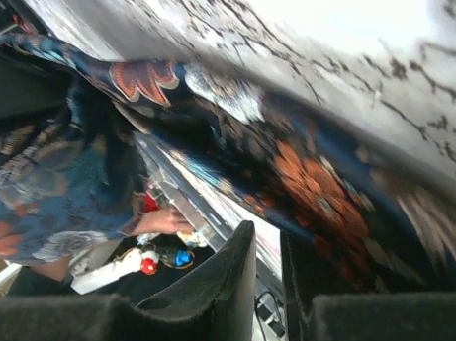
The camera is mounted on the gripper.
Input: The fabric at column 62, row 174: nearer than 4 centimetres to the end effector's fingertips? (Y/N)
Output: N
